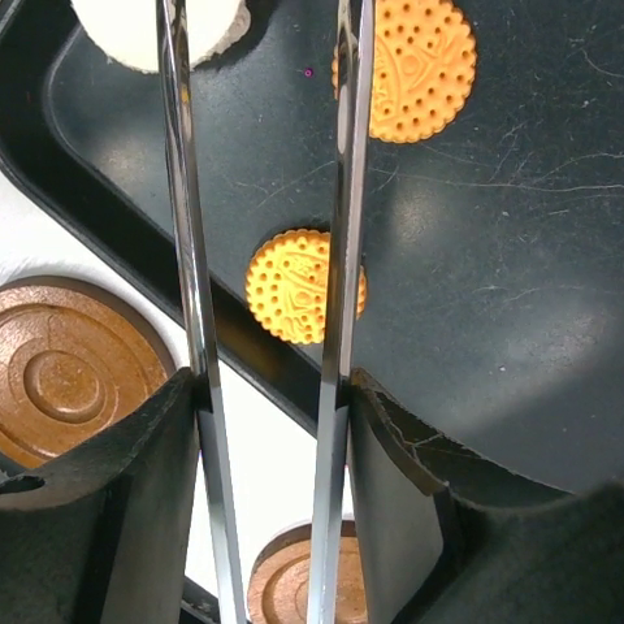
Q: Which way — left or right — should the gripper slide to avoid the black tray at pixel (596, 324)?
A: Left
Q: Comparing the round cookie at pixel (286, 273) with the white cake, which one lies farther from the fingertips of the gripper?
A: The white cake
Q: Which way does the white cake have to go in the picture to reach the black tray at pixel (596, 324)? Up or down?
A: Down
